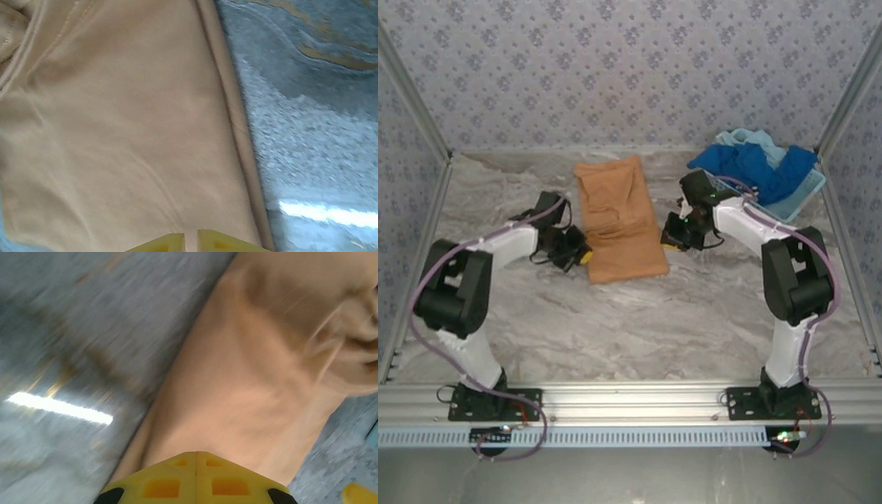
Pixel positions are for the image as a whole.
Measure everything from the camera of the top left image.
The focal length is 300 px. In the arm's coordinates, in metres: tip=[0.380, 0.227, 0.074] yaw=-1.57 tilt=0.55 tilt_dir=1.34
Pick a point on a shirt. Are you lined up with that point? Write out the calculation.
Shirt: pixel (117, 123)
Going straight down, the gripper lands at: (252, 173)
Offset right in the image: about -0.071 m
Offset up in the image: about 0.018 m
Image right, in the arm's axes = (cos(yaw), sin(yaw)) = (cos(-1.57), sin(-1.57)) = (0.001, -1.000)
Image up, in the arm's axes = (-sin(yaw), cos(yaw)) = (1.000, 0.001)
Move = offset right * image right + offset up * image up = -0.071 * (0.001, -1.000) + 0.018 * (1.000, 0.001) = (0.018, 0.071) m
Goal = tip + move = (0.380, 0.227) + (0.018, 0.071) = (0.398, 0.298) m
Length of the move = sqrt(0.018^2 + 0.071^2) = 0.073 m
Lined up (within 0.02 m)? 0.073 >= 0.02, so no
